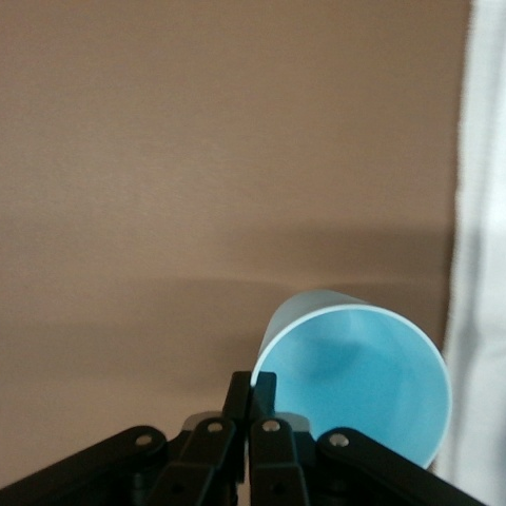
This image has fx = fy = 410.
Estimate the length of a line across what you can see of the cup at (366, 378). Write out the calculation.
Real size ~ 7.5 cm
Edge pixels: (262, 343), (450, 406)
Size in pixels = sqrt((450 - 262)**2 + (406 - 343)**2) = 198 px
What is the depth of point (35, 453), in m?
0.269
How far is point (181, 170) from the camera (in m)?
0.253
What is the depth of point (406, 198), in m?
0.256
